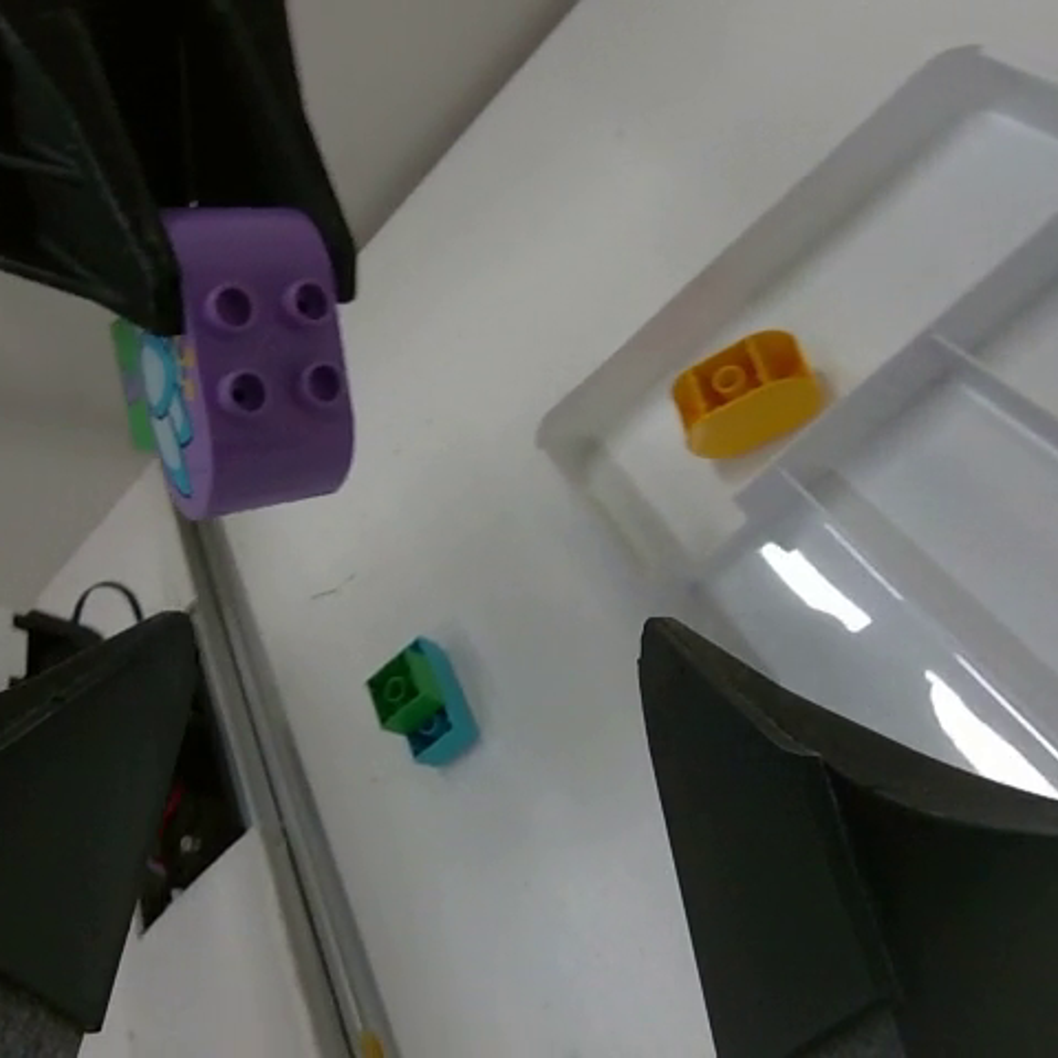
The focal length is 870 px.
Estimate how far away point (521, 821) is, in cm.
42.6
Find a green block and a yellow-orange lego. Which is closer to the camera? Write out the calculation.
Green block: pixel (406, 693), depth: about 45.6 cm
Yellow-orange lego: pixel (752, 391), depth: about 38.5 cm
Comparison: 38.5 < 45.6
Closer to the camera: yellow-orange lego
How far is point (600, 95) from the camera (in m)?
0.602
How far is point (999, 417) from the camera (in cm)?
35.1
